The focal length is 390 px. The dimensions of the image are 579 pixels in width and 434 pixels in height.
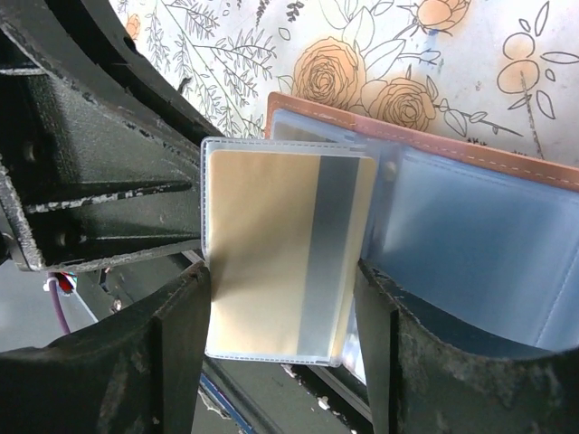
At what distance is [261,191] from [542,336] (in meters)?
0.096

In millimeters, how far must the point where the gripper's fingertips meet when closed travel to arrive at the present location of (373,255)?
35

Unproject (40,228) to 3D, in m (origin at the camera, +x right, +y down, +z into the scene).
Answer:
(-0.078, 0.004, 0.121)

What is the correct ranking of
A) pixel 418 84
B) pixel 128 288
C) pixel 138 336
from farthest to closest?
pixel 128 288 → pixel 418 84 → pixel 138 336

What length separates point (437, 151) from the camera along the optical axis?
0.130 metres

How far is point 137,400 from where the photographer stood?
0.073m

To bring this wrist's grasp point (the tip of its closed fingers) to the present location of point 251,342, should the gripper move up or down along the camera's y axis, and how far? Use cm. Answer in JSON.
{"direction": "down", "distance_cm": 2.8}

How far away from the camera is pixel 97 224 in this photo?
135 millimetres

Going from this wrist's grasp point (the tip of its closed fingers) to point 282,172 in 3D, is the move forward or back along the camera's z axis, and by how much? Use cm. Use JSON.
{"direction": "back", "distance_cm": 2.2}

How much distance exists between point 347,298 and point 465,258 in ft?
0.142

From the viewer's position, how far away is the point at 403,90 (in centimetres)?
16.0

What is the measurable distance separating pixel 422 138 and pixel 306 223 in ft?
0.160

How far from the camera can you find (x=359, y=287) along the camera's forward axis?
133 millimetres

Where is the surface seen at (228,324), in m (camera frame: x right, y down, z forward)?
(-0.023, 0.040, 0.145)

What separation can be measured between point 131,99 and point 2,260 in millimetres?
66

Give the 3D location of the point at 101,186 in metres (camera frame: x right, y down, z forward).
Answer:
(-0.061, -0.010, 0.126)

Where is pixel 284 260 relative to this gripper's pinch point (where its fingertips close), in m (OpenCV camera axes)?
(0.001, -0.005, -0.011)

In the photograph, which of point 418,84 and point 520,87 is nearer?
point 520,87

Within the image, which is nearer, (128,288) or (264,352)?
(264,352)

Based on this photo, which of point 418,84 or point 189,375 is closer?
point 189,375

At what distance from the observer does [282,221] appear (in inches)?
5.23

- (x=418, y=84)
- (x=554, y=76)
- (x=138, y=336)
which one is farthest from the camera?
(x=418, y=84)

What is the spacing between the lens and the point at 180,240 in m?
0.135

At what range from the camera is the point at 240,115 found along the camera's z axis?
219 mm

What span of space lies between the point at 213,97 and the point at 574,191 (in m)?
0.186

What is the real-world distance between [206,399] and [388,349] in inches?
8.20

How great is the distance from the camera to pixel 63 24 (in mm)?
125
